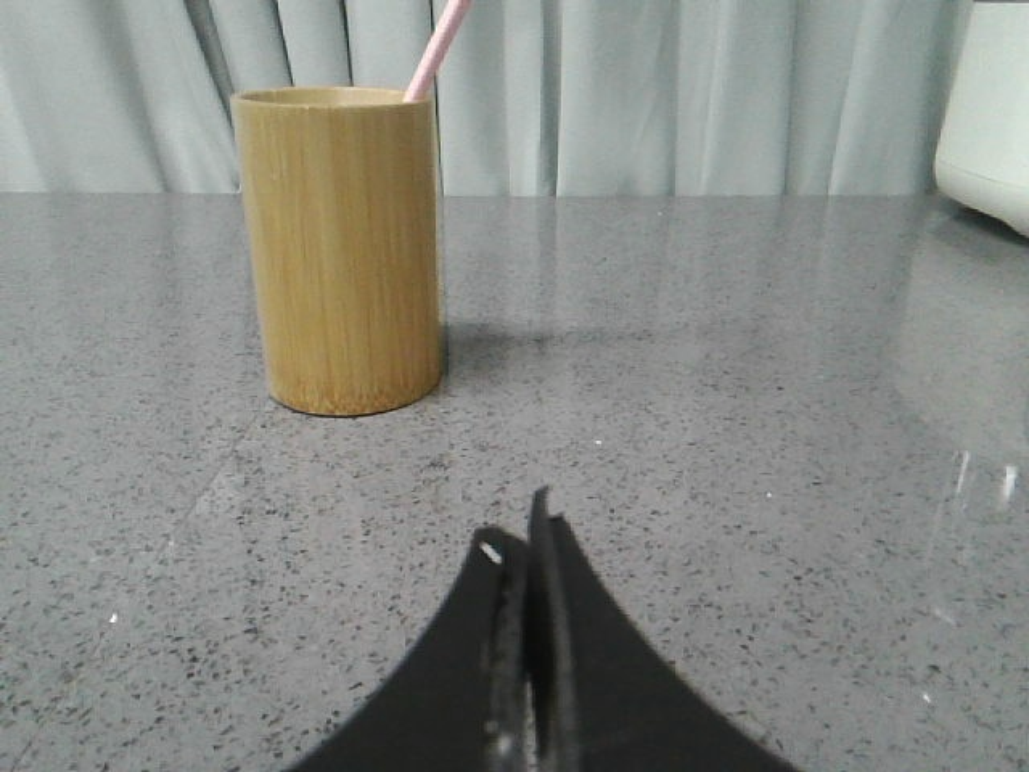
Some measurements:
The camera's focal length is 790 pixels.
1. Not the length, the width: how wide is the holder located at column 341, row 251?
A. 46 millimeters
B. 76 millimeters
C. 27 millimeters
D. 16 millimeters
B. 76 millimeters
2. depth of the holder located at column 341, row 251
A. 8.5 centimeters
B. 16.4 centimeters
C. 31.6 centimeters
C. 31.6 centimeters
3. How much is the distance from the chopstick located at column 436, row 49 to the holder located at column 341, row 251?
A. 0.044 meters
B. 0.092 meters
B. 0.092 meters
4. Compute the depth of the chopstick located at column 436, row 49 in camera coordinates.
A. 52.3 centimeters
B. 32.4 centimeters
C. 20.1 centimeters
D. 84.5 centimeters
B. 32.4 centimeters
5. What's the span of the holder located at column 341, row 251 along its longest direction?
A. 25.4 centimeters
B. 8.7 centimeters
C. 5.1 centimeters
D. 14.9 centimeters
D. 14.9 centimeters
